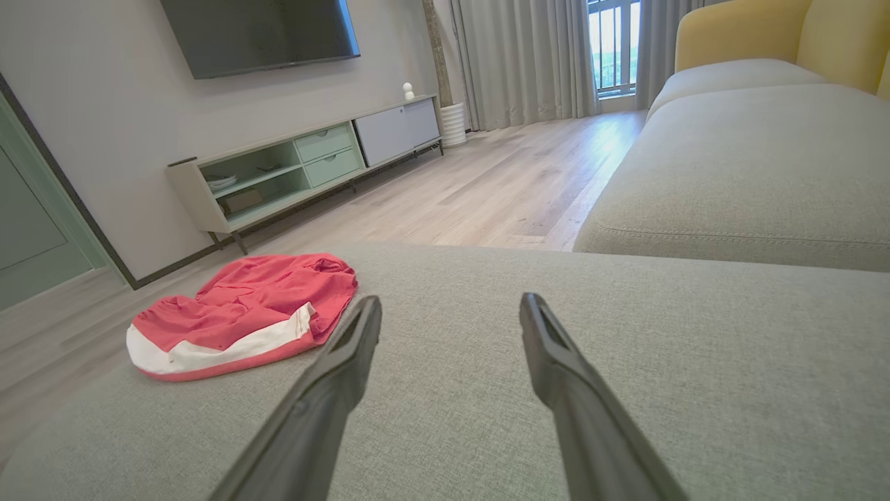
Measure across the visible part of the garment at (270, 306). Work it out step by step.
Real size ≈ 27.4 cm
Edge pixels: (127, 342), (357, 285)
Size in pixels = √((357 - 127)² + (342 - 285)²) = 237 px
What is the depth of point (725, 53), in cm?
188.1
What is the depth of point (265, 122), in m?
2.119
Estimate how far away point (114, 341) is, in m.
1.316
